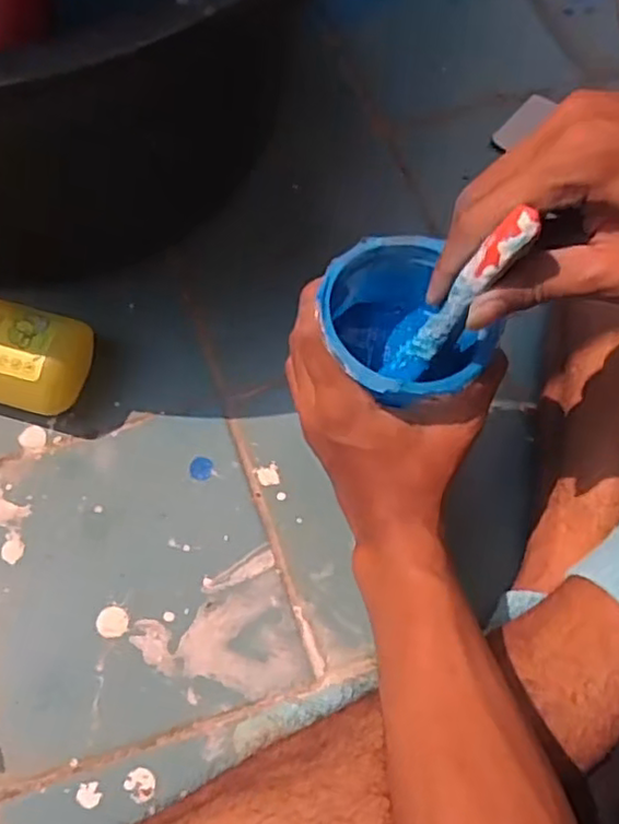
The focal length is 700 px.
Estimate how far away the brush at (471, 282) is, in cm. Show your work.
Edges: (532, 208), (387, 378)
Real size parallel to the image plane ~ 10.0 cm
Size in the image = sqrt((532 - 387)**2 + (378 - 208)**2) = 223 px
Depth = focal length * real size / size in the image = 700 * 10.0 / 223 = 31.4 cm
